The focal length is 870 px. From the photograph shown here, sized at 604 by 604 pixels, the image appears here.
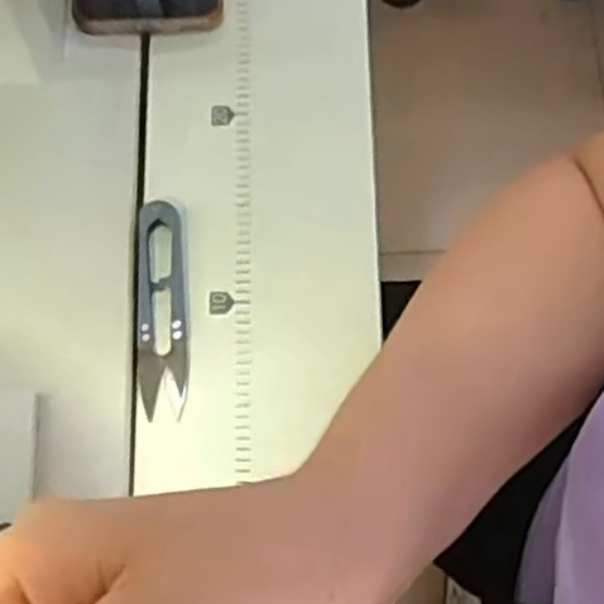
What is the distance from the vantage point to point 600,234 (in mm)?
324

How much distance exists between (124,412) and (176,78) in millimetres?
175

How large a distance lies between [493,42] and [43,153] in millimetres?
1047

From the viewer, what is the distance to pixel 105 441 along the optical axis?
38.5cm

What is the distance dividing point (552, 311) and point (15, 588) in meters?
0.200

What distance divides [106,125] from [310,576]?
0.296 m

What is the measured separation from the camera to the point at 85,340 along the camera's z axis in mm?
398

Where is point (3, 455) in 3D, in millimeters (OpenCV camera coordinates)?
(-130, 67, 376)

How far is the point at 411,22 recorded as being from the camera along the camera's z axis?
1306mm

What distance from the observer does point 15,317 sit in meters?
0.397

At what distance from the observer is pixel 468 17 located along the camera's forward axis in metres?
1.340

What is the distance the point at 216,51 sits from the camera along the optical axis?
1.488ft

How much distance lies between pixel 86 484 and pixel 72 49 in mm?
219

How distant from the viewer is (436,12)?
1.334m

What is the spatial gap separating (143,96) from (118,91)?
13mm

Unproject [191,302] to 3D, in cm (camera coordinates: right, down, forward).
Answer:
(-5.2, 0.1, 40.9)

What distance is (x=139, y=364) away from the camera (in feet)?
1.314

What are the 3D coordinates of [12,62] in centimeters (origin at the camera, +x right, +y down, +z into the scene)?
(-13.9, -11.4, 42.9)
